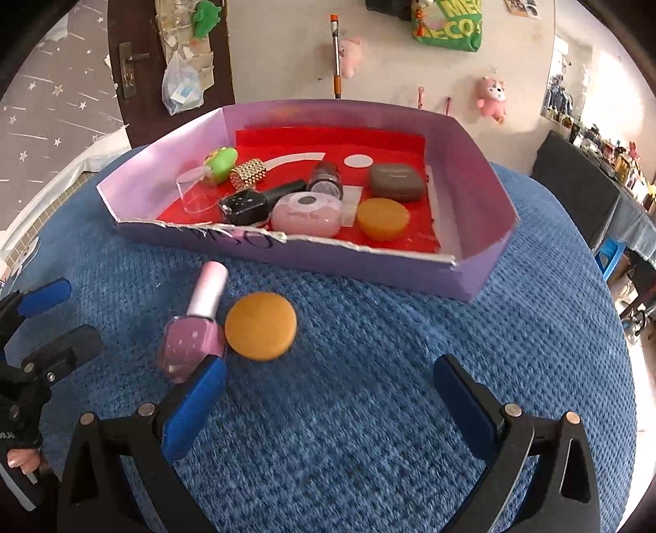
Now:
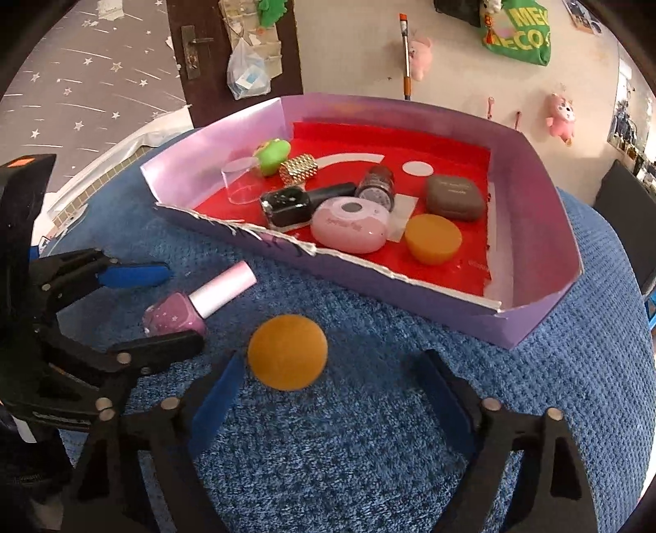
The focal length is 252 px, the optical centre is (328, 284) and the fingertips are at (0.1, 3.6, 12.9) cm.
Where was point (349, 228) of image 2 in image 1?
[308, 218]
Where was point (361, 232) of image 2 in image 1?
[319, 220]
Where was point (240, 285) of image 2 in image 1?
[222, 281]
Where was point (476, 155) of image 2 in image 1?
[411, 142]
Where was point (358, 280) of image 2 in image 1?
[324, 262]
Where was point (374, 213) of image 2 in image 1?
[328, 203]
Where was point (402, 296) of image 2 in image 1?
[366, 268]
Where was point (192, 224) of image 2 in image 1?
[154, 237]
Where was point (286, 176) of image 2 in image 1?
[238, 181]
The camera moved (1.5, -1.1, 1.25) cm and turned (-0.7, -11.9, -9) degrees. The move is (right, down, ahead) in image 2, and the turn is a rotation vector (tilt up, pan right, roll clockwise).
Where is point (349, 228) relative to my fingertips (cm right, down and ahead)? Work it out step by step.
Same point in image 1: (308, 218)
Lens distortion: small
With the camera's turn undone = (308, 218) rotated by (0.7, 11.9, 9) degrees = (371, 216)
Disparity in x = 371 - 349 = 22 px
Pixels from centre = 371 - 328 = 43 px
Depth = (focal length × move right - pixels from centre × move ahead) / disparity = (252 × 1.5 - 43 × 1.25) / 22 = (378 - 53.75) / 22 = 324.25 / 22 = 14.7 cm
Right of the camera = (x - centre x) × depth / focal length = (349 - 328) × 14.7 / 252 = 1.2 cm
Down from the camera = (y - centre y) × depth / focal length = (228 - 284) × 14.7 / 252 = -3.3 cm
Offset = (right, down, depth) - fingertips = (1.2, -3.3, 14.7) - (0.1, 3.6, 12.9) = (1.1, -6.9, 1.8) cm
Between the fingers? no
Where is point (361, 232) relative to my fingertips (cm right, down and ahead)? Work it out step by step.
Same point in image 1: (319, 220)
Lens distortion: small
With the camera's turn undone = (319, 220) rotated by (0.7, 11.9, 9) degrees = (382, 219)
Disparity in x = 382 - 361 = 21 px
Pixels from centre = 382 - 328 = 54 px
Depth = (focal length × move right - pixels from centre × move ahead) / disparity = (252 × 1.5 - 54 × 1.25) / 21 = (378 - 67.5) / 21 = 310.5 / 21 = 14.8 cm
Right of the camera ≈ 2.0 cm
Down from the camera ≈ -3.2 cm
Offset = (right, down, depth) - fingertips = (2.0, -3.2, 14.8) - (0.1, 3.6, 12.9) = (1.9, -6.8, 1.9) cm
Between the fingers? no
